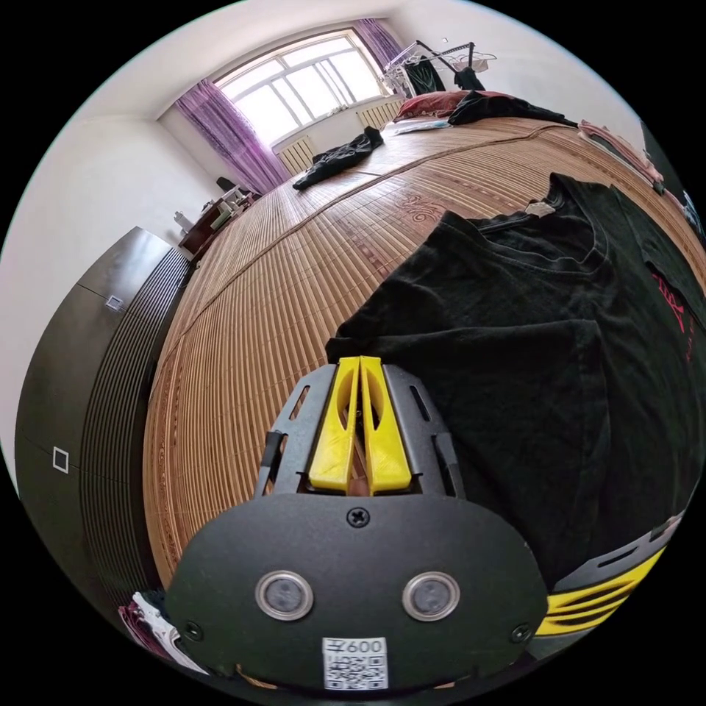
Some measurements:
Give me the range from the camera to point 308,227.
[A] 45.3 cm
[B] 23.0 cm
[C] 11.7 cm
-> A
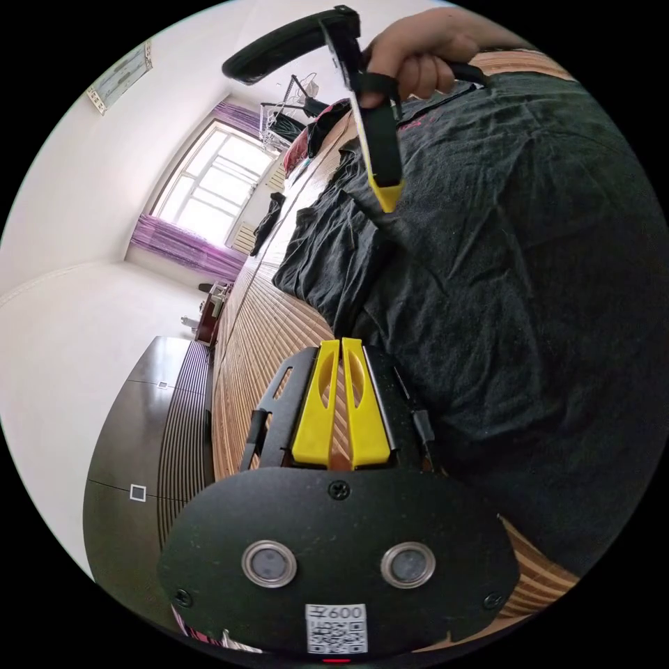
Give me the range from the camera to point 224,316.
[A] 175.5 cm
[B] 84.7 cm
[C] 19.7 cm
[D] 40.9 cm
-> A
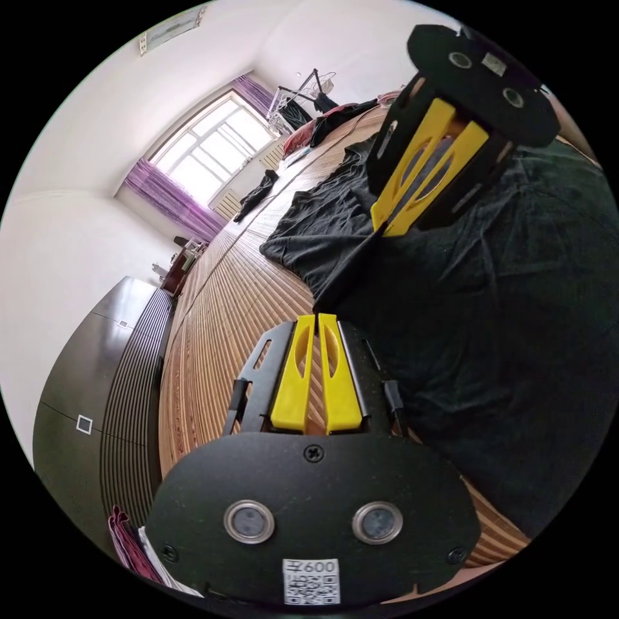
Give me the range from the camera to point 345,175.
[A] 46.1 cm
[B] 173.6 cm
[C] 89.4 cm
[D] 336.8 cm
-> A
